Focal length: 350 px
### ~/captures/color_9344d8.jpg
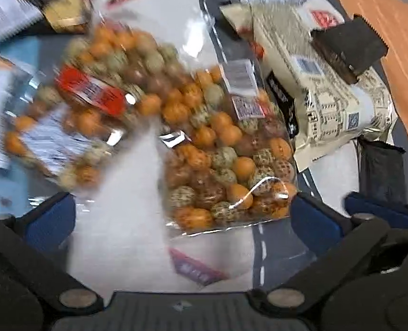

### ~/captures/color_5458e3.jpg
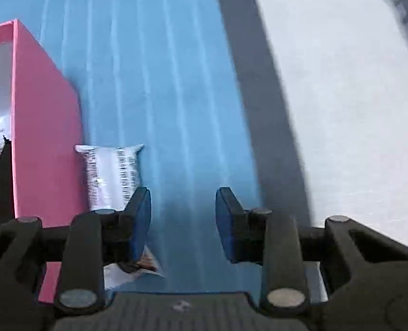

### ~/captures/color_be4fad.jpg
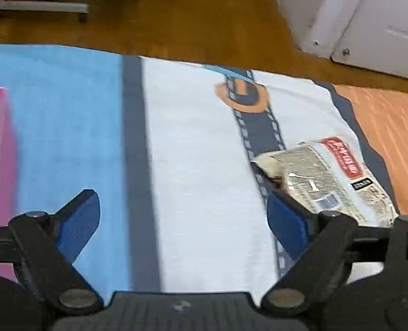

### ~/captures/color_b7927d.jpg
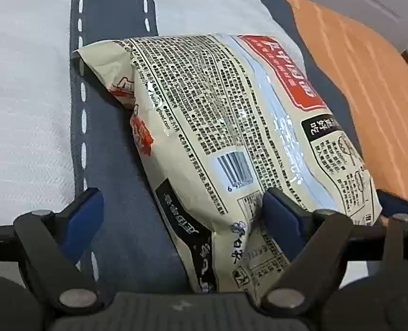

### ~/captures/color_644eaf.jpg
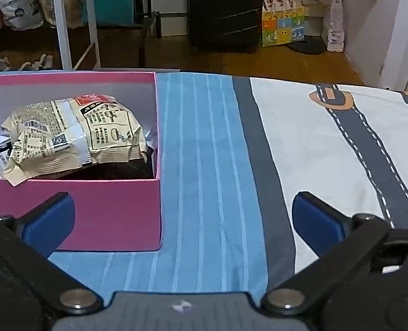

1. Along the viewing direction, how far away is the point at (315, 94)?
The camera's distance to the point at (315, 94) comes out to 60.3 cm.
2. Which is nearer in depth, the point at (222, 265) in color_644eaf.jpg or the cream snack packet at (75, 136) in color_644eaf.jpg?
Depth-wise, of the point at (222, 265) in color_644eaf.jpg and the cream snack packet at (75, 136) in color_644eaf.jpg, the nearer is the cream snack packet at (75, 136) in color_644eaf.jpg.
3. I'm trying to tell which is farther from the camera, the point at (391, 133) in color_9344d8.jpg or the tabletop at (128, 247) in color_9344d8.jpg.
Ranking the point at (391, 133) in color_9344d8.jpg and the tabletop at (128, 247) in color_9344d8.jpg by depth, the farther comes out as the point at (391, 133) in color_9344d8.jpg.
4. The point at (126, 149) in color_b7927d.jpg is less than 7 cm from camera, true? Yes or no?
no
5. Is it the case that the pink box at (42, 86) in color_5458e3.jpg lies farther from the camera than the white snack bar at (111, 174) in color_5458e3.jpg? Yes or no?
no
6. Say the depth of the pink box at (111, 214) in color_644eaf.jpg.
The estimated depth of the pink box at (111, 214) in color_644eaf.jpg from the camera is 30.9 cm.
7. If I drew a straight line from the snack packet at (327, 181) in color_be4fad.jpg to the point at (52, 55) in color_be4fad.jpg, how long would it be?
The snack packet at (327, 181) in color_be4fad.jpg and the point at (52, 55) in color_be4fad.jpg sit about 40.9 cm from each other.
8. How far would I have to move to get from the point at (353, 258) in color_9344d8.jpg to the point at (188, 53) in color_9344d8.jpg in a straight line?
The real-world distance between the point at (353, 258) in color_9344d8.jpg and the point at (188, 53) in color_9344d8.jpg is approximately 25.4 cm.
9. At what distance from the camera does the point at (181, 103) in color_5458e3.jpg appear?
The z-distance from the camera to the point at (181, 103) in color_5458e3.jpg is 25.9 cm.
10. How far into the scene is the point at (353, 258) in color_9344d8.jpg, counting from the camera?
Along the camera's viewing axis, the point at (353, 258) in color_9344d8.jpg is 7.6 cm out.
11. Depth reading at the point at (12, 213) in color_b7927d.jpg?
Relative to the camera, the point at (12, 213) in color_b7927d.jpg sits at a depth of 14.0 cm.
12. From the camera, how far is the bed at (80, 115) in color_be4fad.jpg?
The estimated depth of the bed at (80, 115) in color_be4fad.jpg from the camera is 42.5 cm.
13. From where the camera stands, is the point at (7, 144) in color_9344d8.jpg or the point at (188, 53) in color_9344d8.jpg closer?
Of the point at (7, 144) in color_9344d8.jpg and the point at (188, 53) in color_9344d8.jpg, the shallower in depth is the point at (7, 144) in color_9344d8.jpg.
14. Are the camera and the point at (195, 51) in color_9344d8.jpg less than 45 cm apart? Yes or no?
yes
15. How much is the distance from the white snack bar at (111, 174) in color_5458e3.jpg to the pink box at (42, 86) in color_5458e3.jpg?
The distance separating the white snack bar at (111, 174) in color_5458e3.jpg and the pink box at (42, 86) in color_5458e3.jpg is roughly 7.2 cm.
